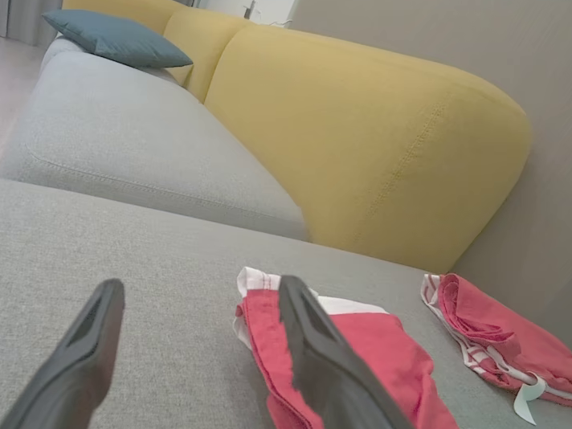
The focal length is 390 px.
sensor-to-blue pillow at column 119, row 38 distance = 1.51 metres
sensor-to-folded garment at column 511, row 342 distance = 0.42 metres
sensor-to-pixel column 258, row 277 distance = 0.26 metres
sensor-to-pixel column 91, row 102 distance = 0.78 metres
